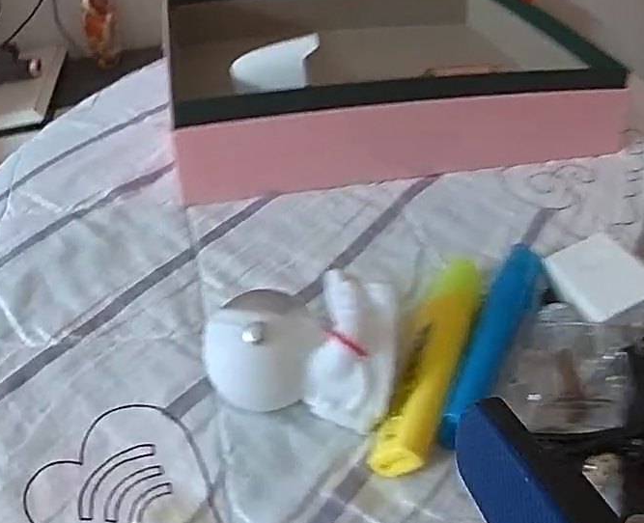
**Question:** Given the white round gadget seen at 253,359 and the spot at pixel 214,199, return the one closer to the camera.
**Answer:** Closer: the white round gadget seen at 253,359

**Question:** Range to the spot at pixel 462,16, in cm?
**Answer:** Its depth is about 51.4 cm.

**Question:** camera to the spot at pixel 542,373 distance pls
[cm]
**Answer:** 21.3 cm or so.

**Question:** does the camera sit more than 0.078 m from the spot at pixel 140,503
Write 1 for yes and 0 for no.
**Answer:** 1

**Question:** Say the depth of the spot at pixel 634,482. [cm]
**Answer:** That's 17.7 cm.

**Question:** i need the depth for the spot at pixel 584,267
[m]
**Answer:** That's 0.241 m.

